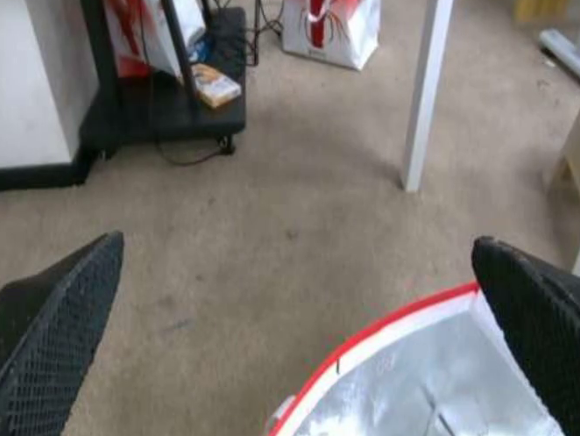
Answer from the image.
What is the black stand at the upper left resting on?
The carpeted floor
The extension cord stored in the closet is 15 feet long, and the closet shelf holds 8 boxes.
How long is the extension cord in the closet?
15 feet
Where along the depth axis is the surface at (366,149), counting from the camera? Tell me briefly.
About 44.2 inches.
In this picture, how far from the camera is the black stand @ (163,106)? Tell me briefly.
Approximately 43.4 inches.
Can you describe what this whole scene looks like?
The view looks down at a brownish carpeted floor, with dark textured gripper fingers at the left and right edges. A silver-lined item with a red and white rim is in the lower right. Toward the back there are a black wheeled stand, a white bag with a red design and a pale upright leg.
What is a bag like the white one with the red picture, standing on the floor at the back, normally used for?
It is normally used for carrying shopping or other items.
